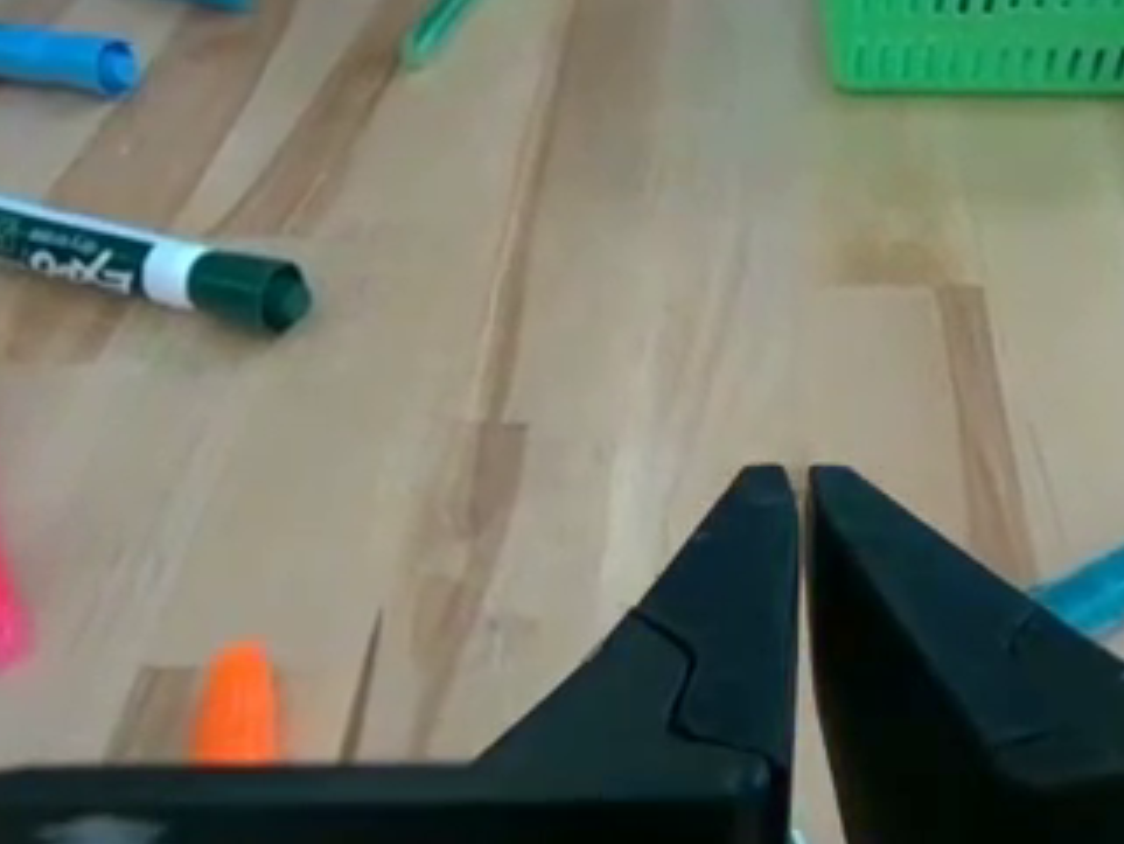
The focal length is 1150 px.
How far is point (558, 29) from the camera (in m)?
0.39
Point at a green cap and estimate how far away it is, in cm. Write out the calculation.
Pixel: (250, 288)
Endpoints: (191, 273), (309, 306)
Size in the image = sqrt((309 - 191)**2 + (306 - 273)**2) = 123 px
True size ~ 2.9 cm
Depth = focal length * true size / size in the image = 1150 * 2.9 / 123 = 27.1 cm
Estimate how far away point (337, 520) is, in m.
0.24
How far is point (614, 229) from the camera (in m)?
0.31
